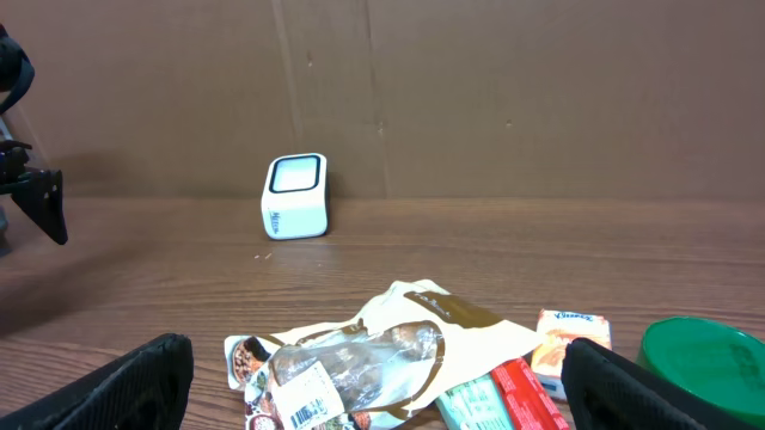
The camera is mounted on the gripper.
**Question:** In this picture, the packet at (347,375) is left of the gripper or right?
**Answer:** left

**Question:** What forward advance puts the fingertips level with the packet at (347,375)? Say it as you would aloud.
**Answer:** thirteen centimetres

**Question:** End effector frame, image vertical: up or down toward the packet at (347,375)?
**Answer:** down

